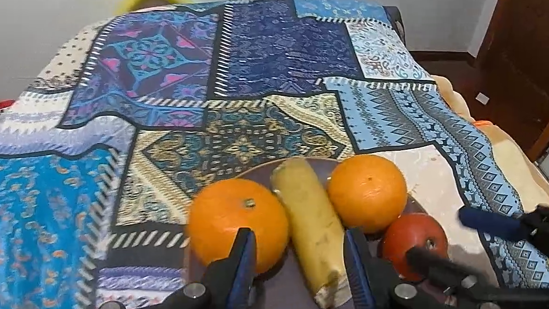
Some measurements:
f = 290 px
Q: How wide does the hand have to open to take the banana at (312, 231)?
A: 0.036 meters
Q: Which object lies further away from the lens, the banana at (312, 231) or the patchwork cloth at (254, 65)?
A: the patchwork cloth
